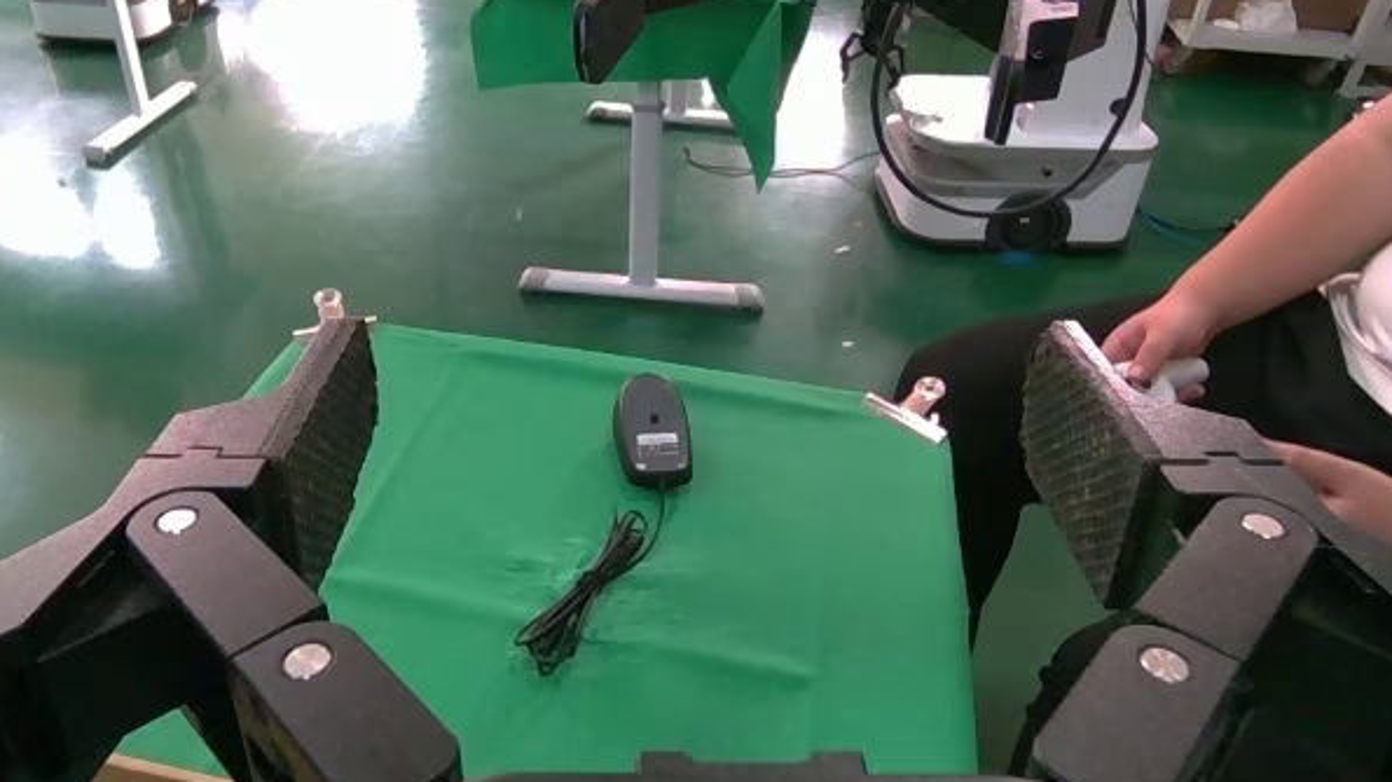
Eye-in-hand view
Is the width of the mouse above 0.045 meters? True or false?
True

Looking at this photo, what's the depth of the mouse in m? Just the number.
0.848

